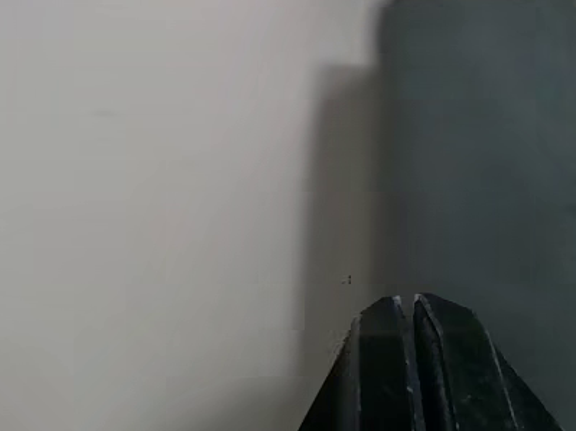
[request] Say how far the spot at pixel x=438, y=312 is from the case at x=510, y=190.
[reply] 0.045 m.
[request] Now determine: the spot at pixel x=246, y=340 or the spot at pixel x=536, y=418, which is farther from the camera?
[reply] The spot at pixel x=246, y=340.
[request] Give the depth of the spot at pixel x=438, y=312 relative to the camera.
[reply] 0.078 m.
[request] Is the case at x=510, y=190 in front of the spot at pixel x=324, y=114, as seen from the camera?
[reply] Yes.
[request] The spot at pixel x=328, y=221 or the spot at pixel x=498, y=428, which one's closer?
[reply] The spot at pixel x=498, y=428.
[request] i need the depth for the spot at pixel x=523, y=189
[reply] 0.113 m.
